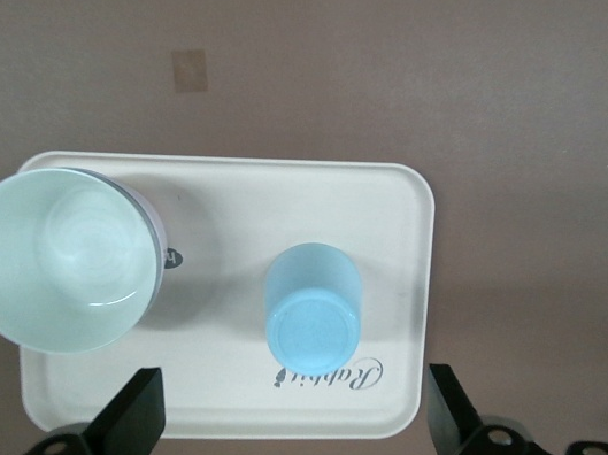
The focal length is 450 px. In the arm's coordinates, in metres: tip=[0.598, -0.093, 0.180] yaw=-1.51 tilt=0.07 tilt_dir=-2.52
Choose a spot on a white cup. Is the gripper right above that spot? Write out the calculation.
White cup: at (60, 259)
Where the gripper would land: (301, 274)
Error right in the picture ≈ -0.173 m
Error up in the picture ≈ 0.005 m
Picture right, in the arm's axes = (cos(yaw), sin(yaw)) = (cos(-1.51), sin(-1.51)) = (0.061, -0.998)
Picture up, in the arm's axes = (-sin(yaw), cos(yaw)) = (0.998, 0.061)
Move = error right × picture right + error up × picture up = -0.173 × (0.061, -0.998) + 0.005 × (0.998, 0.061) = (-0.006, 0.173) m
New position = tip + move = (0.598, -0.093) + (-0.006, 0.173) = (0.592, 0.080) m
Length of the move = √((-0.006)² + 0.173²) = 0.173 m
Lined up (within 0.02 m)? 0.173 ≥ 0.02, so no
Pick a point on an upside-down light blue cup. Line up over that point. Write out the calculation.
Upside-down light blue cup: at (313, 322)
Where the gripper would land: (301, 274)
Error right in the picture ≈ 0.006 m
Error up in the picture ≈ -0.022 m
Picture right, in the arm's axes = (cos(yaw), sin(yaw)) = (cos(-1.51), sin(-1.51)) = (0.061, -0.998)
Picture up, in the arm's axes = (-sin(yaw), cos(yaw)) = (0.998, 0.061)
Move = error right × picture right + error up × picture up = 0.006 × (0.061, -0.998) + (-0.022) × (0.998, 0.061) = (-0.022, -0.007) m
New position = tip + move = (0.598, -0.093) + (-0.022, -0.007) = (0.576, -0.100) m
Length of the move = √((-0.022)² + (-0.007)²) = 0.023 m
Already lined up (within 0.02 m)? 0.023 ≥ 0.02, so no
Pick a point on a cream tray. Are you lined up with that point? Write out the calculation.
Cream tray: at (299, 190)
Where the gripper would land: (301, 274)
Error right in the picture ≈ -0.002 m
Error up in the picture ≈ 0.048 m
Picture right, in the arm's axes = (cos(yaw), sin(yaw)) = (cos(-1.51), sin(-1.51)) = (0.061, -0.998)
Picture up, in the arm's axes = (-sin(yaw), cos(yaw)) = (0.998, 0.061)
Move = error right × picture right + error up × picture up = -0.002 × (0.061, -0.998) + 0.048 × (0.998, 0.061) = (0.048, 0.005) m
New position = tip + move = (0.598, -0.093) + (0.048, 0.005) = (0.646, -0.088) m
Length of the move = √(0.048² + 0.005²) = 0.048 m
Lined up (within 0.02 m)? 0.048 ≥ 0.02, so no
